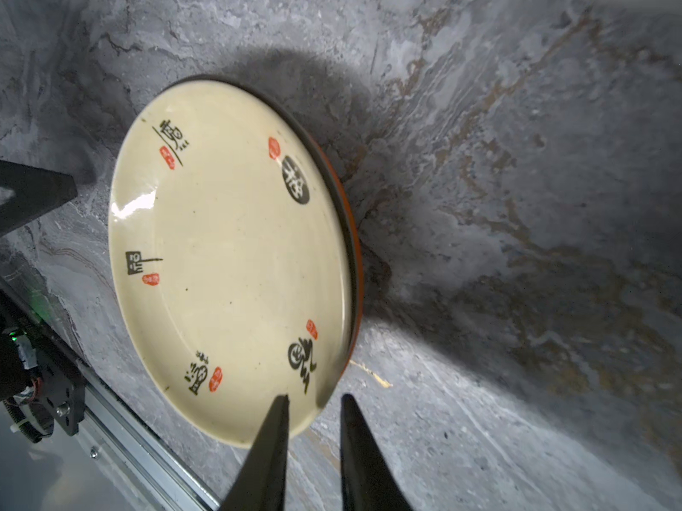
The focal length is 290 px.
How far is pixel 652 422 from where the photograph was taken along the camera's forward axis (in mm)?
104

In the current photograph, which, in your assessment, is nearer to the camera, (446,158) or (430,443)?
(446,158)

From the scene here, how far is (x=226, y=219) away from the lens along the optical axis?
0.452 feet

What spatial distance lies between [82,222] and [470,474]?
0.308 meters

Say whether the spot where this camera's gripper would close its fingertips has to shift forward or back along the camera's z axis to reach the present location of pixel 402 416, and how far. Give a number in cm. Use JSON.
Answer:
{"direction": "forward", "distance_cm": 4.3}

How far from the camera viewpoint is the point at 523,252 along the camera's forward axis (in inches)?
4.28

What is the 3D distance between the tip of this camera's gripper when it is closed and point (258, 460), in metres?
0.030

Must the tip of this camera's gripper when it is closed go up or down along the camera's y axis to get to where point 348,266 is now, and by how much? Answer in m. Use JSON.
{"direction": "up", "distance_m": 0.045}

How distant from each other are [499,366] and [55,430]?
0.452 meters

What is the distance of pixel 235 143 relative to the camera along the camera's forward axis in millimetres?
119

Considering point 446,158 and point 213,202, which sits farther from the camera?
point 213,202

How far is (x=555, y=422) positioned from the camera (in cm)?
11.5

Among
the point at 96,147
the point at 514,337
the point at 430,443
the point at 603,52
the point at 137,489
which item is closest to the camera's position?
the point at 603,52

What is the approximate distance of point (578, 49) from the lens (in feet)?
0.308

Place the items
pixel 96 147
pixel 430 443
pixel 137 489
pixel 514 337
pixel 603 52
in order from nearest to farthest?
pixel 603 52 < pixel 514 337 < pixel 430 443 < pixel 96 147 < pixel 137 489

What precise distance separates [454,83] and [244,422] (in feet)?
0.527

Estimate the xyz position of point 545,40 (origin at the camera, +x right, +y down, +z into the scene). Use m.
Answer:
(0.065, -0.064, 0.096)

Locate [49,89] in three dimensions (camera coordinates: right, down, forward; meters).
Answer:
(-0.238, -0.128, 0.208)

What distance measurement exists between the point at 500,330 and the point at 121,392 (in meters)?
0.297

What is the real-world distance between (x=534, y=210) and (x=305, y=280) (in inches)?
3.44

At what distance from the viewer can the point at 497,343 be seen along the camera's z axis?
4.62 inches

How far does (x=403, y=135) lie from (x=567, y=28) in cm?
5.4

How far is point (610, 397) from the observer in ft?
0.351

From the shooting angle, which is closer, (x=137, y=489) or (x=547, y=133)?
(x=547, y=133)

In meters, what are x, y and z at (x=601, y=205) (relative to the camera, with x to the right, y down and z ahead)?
(0.082, -0.015, 0.099)

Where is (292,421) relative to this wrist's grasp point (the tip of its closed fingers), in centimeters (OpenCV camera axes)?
(-1.0, 1.5, 2.1)

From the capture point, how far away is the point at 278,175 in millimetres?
116
